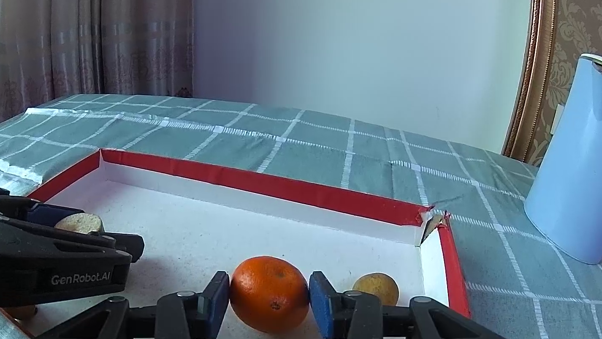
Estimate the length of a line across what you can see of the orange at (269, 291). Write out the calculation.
True span ≈ 3.5 cm
Edges: (269, 256), (269, 334)
Apparent span = 334 − 256 = 78 px
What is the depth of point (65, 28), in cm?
69.4
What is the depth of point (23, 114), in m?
0.524
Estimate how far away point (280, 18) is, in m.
0.991
